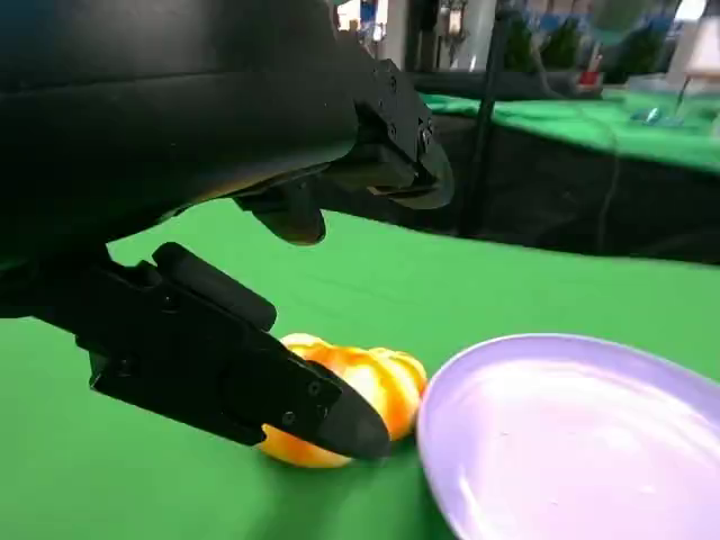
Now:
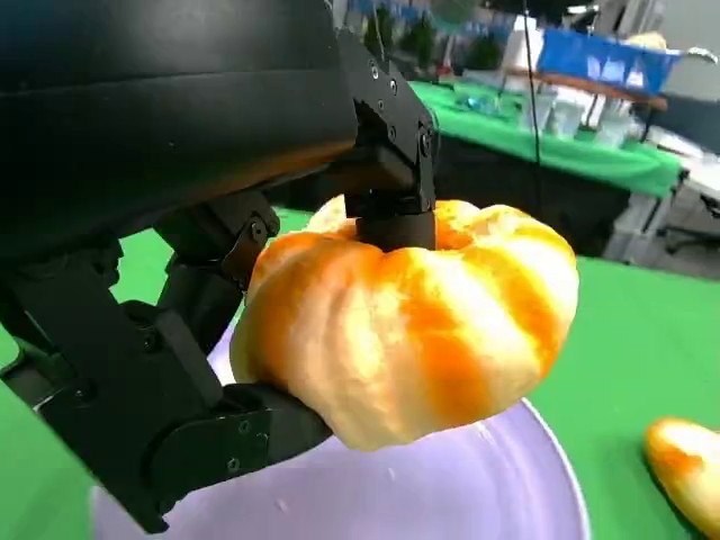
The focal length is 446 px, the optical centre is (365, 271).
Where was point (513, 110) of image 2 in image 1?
[701, 119]
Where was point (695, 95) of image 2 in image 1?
out of view
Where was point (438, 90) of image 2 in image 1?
[608, 105]
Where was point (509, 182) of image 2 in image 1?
[699, 200]
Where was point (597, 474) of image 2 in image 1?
out of view
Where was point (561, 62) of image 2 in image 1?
out of view
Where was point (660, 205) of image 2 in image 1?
out of view
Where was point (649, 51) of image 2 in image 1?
out of view
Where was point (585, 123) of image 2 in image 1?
out of view
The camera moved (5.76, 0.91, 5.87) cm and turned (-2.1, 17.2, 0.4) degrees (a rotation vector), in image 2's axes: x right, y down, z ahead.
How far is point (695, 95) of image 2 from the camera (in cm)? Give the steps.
Same point in image 1: out of view, so can't triangulate
Depth: about 100.5 cm
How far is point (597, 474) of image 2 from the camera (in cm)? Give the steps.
Same point in image 1: out of view, so can't triangulate
Depth: about 22.4 cm
